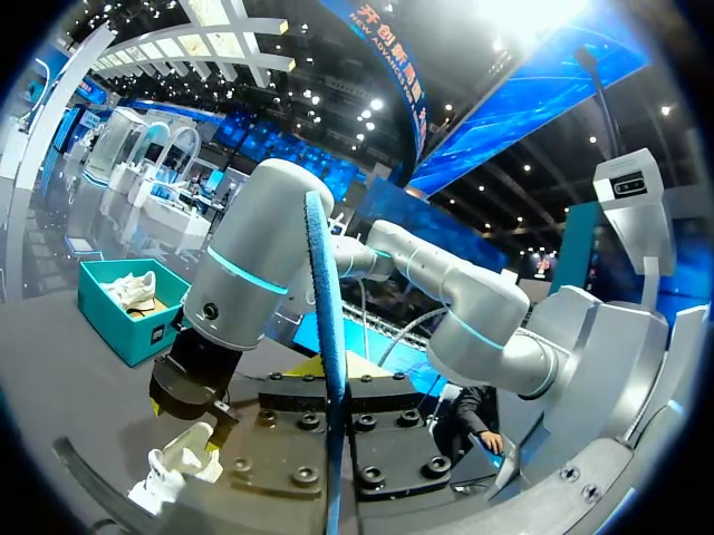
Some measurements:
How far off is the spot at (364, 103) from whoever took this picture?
Its depth is about 440.6 centimetres.
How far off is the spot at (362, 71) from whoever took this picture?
Its depth is about 348.0 centimetres.
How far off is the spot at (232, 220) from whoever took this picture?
Its depth is about 19.5 centimetres.
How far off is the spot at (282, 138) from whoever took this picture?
Its depth is about 629.9 centimetres.
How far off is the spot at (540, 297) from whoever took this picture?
Its depth is about 554.1 centimetres.
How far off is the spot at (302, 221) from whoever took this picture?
Its depth is about 20.8 centimetres.
